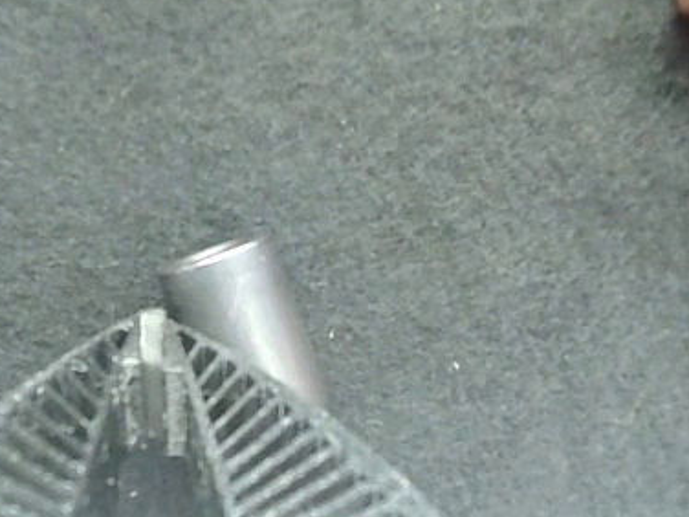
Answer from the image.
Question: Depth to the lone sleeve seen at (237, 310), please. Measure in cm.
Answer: ~11.8 centimeters

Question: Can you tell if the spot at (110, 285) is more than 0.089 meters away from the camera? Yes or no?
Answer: yes

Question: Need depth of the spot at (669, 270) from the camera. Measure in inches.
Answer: ~5.6 inches

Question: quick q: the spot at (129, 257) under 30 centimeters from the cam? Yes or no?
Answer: yes

